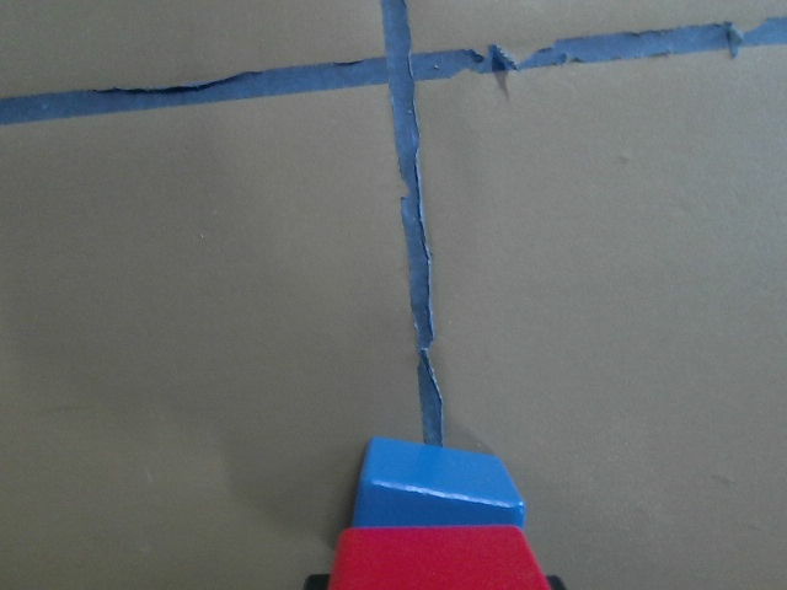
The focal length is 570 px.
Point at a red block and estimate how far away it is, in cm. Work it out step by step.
Location: (402, 558)
Opposite edges: (336, 558), (535, 558)
Size in the image = 535 - 336 = 199 px
Real size ≈ 4.9 cm
Distance = focal length · real size / size in the image = 570 · 4.9 / 199 = 14.0 cm
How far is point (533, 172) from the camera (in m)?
0.21
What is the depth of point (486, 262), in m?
0.21
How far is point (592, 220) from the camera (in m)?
0.21
